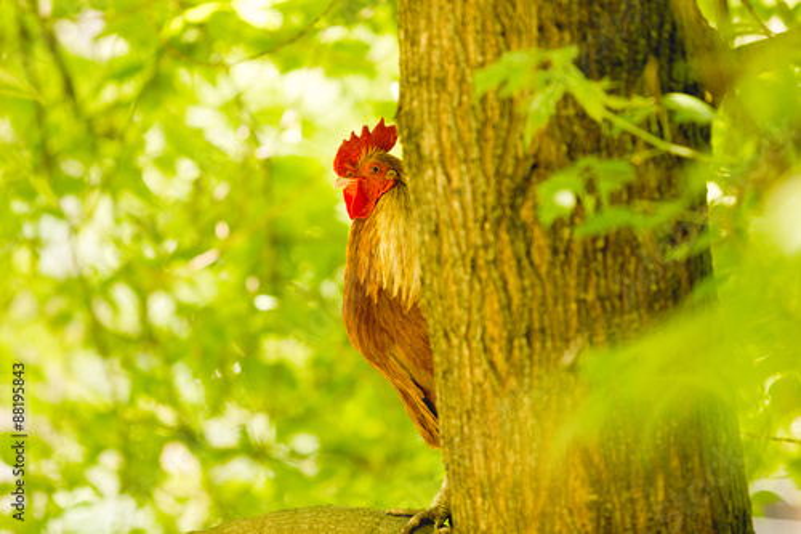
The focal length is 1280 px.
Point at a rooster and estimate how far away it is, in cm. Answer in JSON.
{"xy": [388, 286], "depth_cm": 146.4}
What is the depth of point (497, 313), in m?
1.162
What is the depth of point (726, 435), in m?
1.157
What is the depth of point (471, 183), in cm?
115.9
